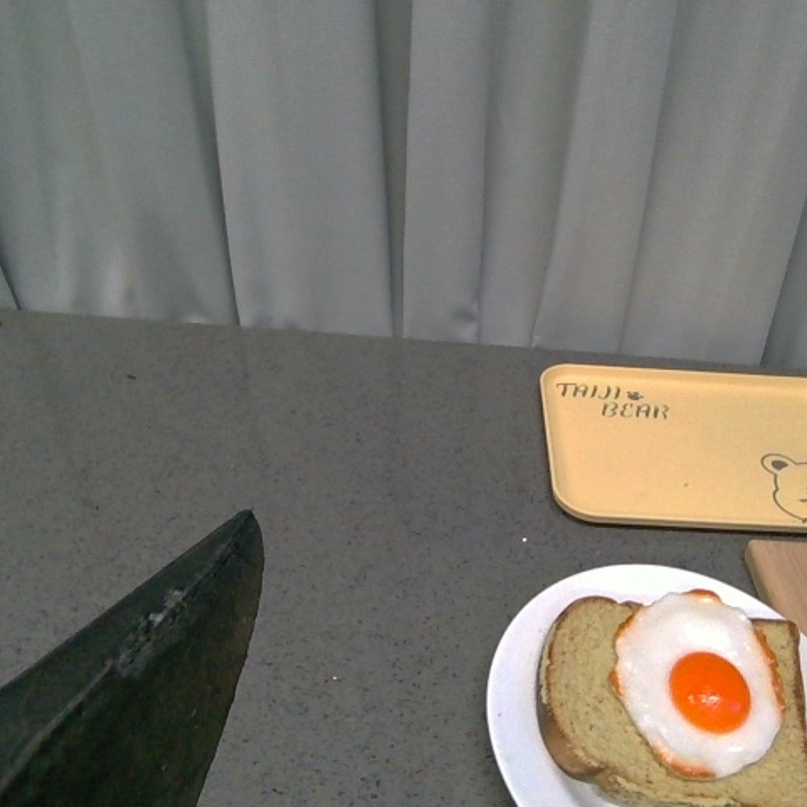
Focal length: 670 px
The camera is separated from the plate at pixel [516, 710] by 35.1 centimetres.
In end-effector coordinates, the vertical delta from the gripper's pointing axis to the plate at pixel [516, 710] is 24.4 centimetres down.
